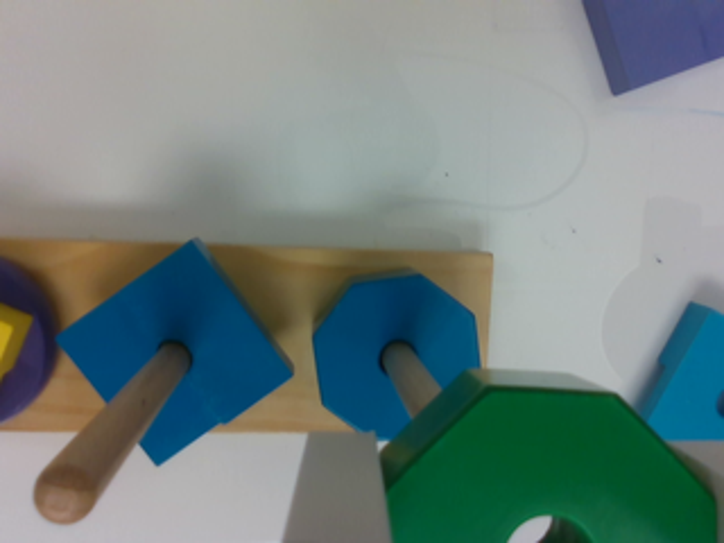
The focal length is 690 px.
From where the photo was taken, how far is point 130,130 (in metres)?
0.324

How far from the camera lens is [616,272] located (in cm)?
34.6

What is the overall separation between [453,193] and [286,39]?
0.107 metres

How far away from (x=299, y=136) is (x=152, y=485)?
184mm

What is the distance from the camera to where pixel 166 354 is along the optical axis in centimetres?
26.4

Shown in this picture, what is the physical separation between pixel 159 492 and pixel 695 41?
0.331 m

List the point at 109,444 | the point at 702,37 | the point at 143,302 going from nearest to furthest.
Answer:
the point at 109,444 → the point at 143,302 → the point at 702,37

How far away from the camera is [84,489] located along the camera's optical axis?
6.03 inches

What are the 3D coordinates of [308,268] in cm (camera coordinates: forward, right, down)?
(31.8, -2.5, -0.1)

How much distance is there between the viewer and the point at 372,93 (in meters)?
0.329

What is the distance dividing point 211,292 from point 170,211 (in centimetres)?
7.0

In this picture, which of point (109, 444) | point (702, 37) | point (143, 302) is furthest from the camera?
point (702, 37)

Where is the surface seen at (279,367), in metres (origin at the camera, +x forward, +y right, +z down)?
(0.283, -0.034, 0.040)

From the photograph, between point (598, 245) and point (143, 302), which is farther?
point (598, 245)

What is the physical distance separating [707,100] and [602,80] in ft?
0.173

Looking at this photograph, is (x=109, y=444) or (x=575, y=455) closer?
(x=575, y=455)

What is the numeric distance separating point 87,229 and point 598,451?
11.09 inches

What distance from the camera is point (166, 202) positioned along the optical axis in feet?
1.078

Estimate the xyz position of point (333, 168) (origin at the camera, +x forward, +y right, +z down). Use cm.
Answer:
(33.2, -1.4, -4.9)

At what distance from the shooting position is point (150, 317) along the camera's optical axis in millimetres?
278

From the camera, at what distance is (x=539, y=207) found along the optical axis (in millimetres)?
340

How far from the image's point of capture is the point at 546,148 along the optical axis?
33.7 centimetres

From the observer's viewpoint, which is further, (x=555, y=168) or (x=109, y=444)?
(x=555, y=168)
